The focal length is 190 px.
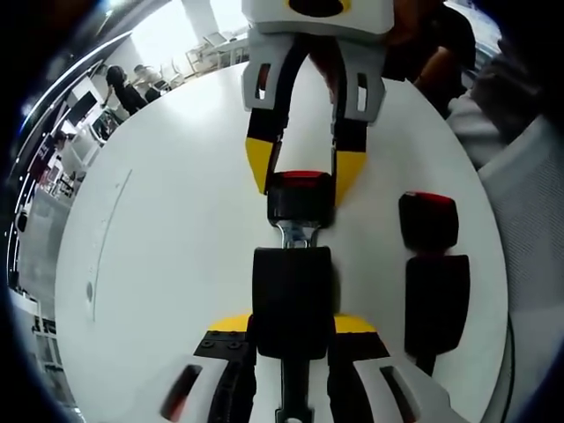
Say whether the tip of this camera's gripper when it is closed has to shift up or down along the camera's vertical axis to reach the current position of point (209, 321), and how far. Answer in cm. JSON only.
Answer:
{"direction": "down", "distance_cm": 2.4}

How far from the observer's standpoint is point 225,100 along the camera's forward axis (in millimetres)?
281

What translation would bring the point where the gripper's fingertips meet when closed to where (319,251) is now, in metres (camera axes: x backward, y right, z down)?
(0.003, 0.014, -0.041)

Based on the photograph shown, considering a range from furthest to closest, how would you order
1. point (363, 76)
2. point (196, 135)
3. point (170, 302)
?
point (196, 135)
point (170, 302)
point (363, 76)

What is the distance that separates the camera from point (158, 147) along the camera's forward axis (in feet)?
0.847

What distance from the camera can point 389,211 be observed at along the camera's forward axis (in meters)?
0.148

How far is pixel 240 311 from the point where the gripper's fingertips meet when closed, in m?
0.048

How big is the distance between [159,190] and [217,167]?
9.5 centimetres

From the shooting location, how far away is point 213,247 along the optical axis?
15.9 centimetres

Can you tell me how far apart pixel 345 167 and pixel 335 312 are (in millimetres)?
105

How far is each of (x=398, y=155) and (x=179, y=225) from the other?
9.83 inches

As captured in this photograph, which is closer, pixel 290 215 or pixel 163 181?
pixel 290 215

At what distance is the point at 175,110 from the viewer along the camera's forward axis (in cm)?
32.2

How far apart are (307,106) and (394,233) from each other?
0.671 ft

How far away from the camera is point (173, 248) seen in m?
0.166

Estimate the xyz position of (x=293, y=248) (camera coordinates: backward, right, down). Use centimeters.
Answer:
(-11.5, 0.2, 1.6)

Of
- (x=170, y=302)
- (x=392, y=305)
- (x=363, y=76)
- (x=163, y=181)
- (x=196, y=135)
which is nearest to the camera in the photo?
(x=363, y=76)

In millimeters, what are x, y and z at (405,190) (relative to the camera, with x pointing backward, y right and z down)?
(-153, 110, -31)

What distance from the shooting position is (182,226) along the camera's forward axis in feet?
0.572

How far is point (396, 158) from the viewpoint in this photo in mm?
170

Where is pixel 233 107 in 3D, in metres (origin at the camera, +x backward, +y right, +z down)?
(-0.259, -0.096, -0.195)

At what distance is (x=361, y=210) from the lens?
152 millimetres

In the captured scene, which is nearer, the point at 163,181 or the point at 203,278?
the point at 203,278

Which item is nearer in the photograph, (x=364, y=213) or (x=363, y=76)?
(x=363, y=76)

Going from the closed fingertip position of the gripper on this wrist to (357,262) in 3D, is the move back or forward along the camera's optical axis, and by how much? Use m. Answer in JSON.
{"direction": "forward", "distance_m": 0.020}

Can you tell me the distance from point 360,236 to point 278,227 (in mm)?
67

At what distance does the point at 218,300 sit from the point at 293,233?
0.084m
